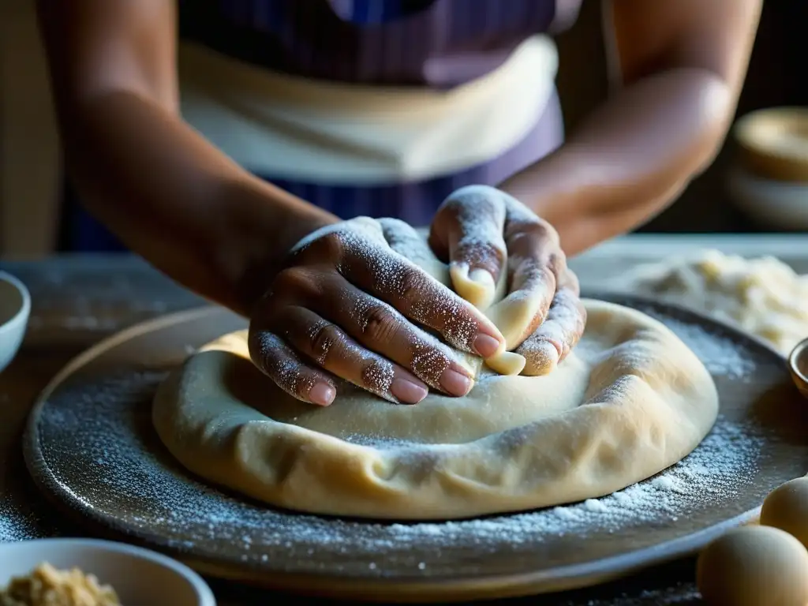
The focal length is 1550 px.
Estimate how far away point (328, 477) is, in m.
0.89
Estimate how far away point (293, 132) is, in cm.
133.7
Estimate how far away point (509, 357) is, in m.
0.95
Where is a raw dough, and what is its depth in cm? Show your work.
Pixel: (444, 435)
Edge pixels: (166, 443), (715, 411)
Span in the image = √((715 − 166)² + (443 − 411)²) = 550 px
Actual span ≈ 33.0 cm
Depth = focal length × actual span / span in the image = 1550 × 33.0 / 550 = 93.0 cm
